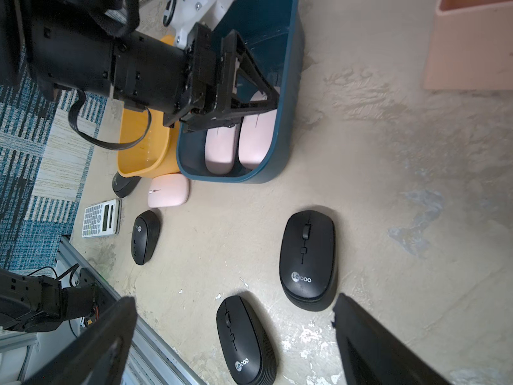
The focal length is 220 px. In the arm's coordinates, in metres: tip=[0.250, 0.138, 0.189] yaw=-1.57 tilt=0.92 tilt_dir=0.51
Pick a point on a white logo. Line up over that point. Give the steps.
White logo: at (296, 277)
Where the gripper would land: (315, 287)
Error right in the image ≈ -0.019 m
Error up in the image ≈ 0.008 m
Image right, in the arm's axes = (cos(yaw), sin(yaw)) = (cos(-1.57), sin(-1.57)) = (0.001, -1.000)
Image up, in the arm's axes = (-sin(yaw), cos(yaw)) = (1.000, 0.001)
Move = error right * image right + error up * image up = -0.019 * (0.001, -1.000) + 0.008 * (1.000, 0.001) = (0.008, 0.019) m
Goal = tip + move = (0.250, 0.138) + (0.008, 0.019) = (0.258, 0.157) m
Length of the move = sqrt(0.008^2 + 0.019^2) = 0.021 m
Lined up before moving (within 0.02 m)? 0.021 >= 0.02, so no
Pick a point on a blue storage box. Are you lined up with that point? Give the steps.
Blue storage box: at (266, 21)
Where the gripper would land: (315, 287)
Error right in the image ≈ -0.031 m
Error up in the image ≈ 0.341 m
Image right, in the arm's axes = (cos(yaw), sin(yaw)) = (cos(-1.57), sin(-1.57)) = (0.001, -1.000)
Image up, in the arm's axes = (-sin(yaw), cos(yaw)) = (1.000, 0.001)
Move = error right * image right + error up * image up = -0.031 * (0.001, -1.000) + 0.341 * (1.000, 0.001) = (0.341, 0.031) m
Goal = tip + move = (0.250, 0.138) + (0.341, 0.031) = (0.591, 0.169) m
Length of the move = sqrt(0.341^2 + 0.031^2) = 0.342 m
Lined up (within 0.02 m)? 0.342 >= 0.02, so no
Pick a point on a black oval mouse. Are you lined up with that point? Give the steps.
Black oval mouse: at (146, 227)
Where the gripper would land: (315, 287)
Error right in the image ≈ -0.297 m
Error up in the image ≈ 0.079 m
Image right, in the arm's axes = (cos(yaw), sin(yaw)) = (cos(-1.57), sin(-1.57)) = (0.001, -1.000)
Image up, in the arm's axes = (-sin(yaw), cos(yaw)) = (1.000, 0.001)
Move = error right * image right + error up * image up = -0.297 * (0.001, -1.000) + 0.079 * (1.000, 0.001) = (0.079, 0.297) m
Goal = tip + move = (0.250, 0.138) + (0.079, 0.297) = (0.329, 0.435) m
Length of the move = sqrt(0.079^2 + 0.297^2) = 0.307 m
Lined up (within 0.02 m)? 0.307 >= 0.02, so no
